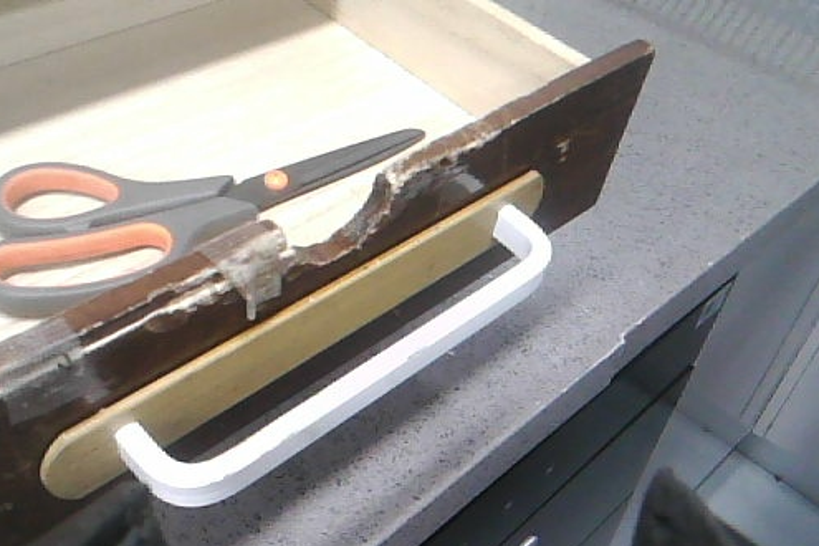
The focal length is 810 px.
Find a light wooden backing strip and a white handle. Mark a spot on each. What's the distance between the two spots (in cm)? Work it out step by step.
Light wooden backing strip: pixel (171, 406), depth ≈ 22.9 cm
White handle: pixel (182, 483), depth ≈ 21.2 cm
Offset across the image ≈ 2.1 cm
Depth offset = 22.9 - 21.2 = 1.7 cm
Total distance = √(offset across the image² + depth offset²) = √(2.1² + 1.7²) = 2.7 cm
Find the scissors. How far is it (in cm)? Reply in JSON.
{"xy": [167, 215], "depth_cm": 31.0}
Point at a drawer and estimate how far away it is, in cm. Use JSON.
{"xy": [167, 90], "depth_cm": 37.5}
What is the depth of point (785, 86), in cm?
64.3
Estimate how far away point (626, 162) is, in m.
0.565
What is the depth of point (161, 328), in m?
0.212
